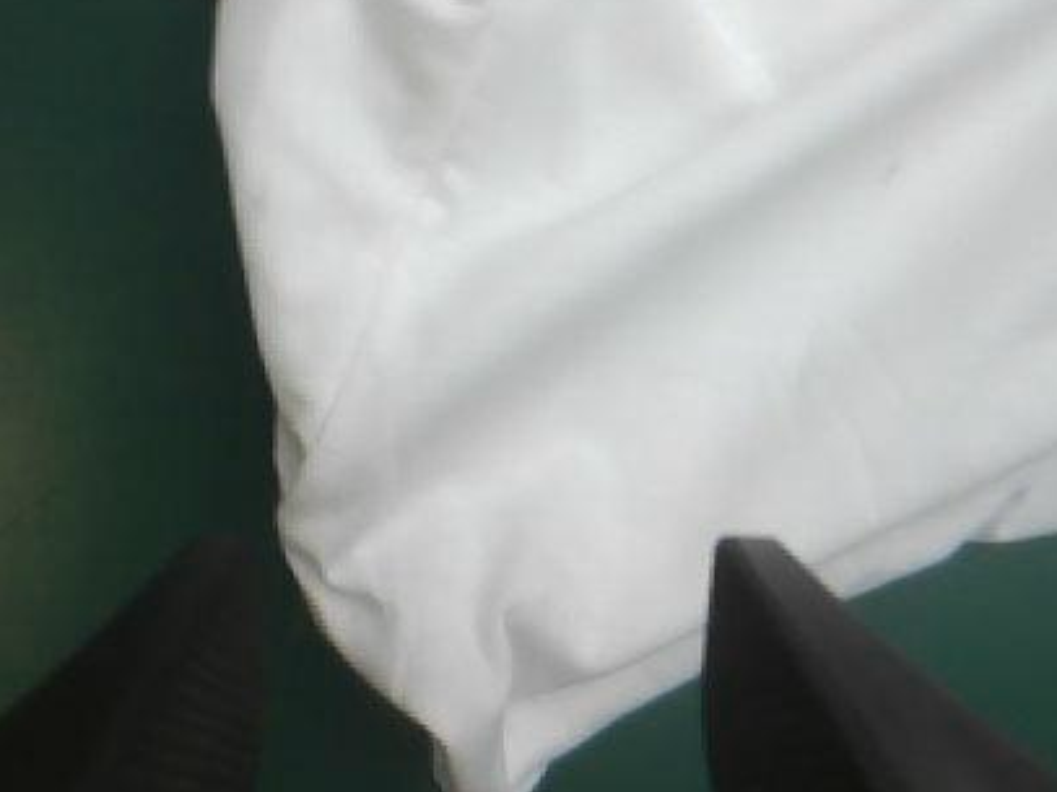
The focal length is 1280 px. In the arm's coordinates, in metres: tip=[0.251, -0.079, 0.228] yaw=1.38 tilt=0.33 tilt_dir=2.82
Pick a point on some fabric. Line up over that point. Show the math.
Fabric: pixel (764, 133)
Going straight down, the gripper lands at: (459, 432)
Gap right in the image ≈ 0.063 m
Gap up in the image ≈ 0.057 m
Image right, in the arm's axes = (cos(yaw), sin(yaw)) = (cos(1.38), sin(1.38)) = (0.190, 0.982)
Image up, in the arm's axes = (-sin(yaw), cos(yaw)) = (-0.982, 0.190)
Move = gap right · image right + gap up · image up = 0.063 · (0.190, 0.982) + 0.057 · (-0.982, 0.190) = (-0.044, 0.073) m
New position = tip + move = (0.251, -0.079) + (-0.044, 0.073) = (0.207, -0.006) m
Length of the move = √((-0.044)² + 0.073²) = 0.085 m
Already lined up (within 0.02 m)? 0.085 ≥ 0.02, so no
